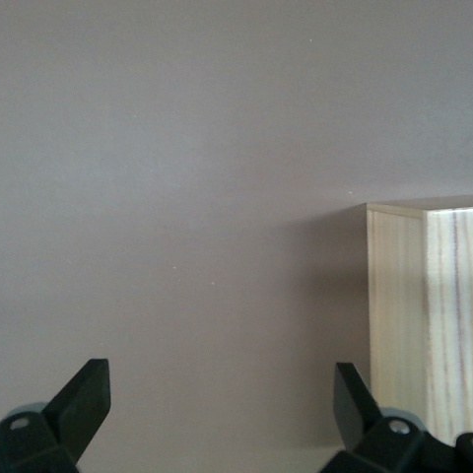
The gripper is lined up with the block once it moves 23.4 centimeters to the right and 1.3 centimeters up.
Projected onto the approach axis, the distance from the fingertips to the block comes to 23.0 centimeters.
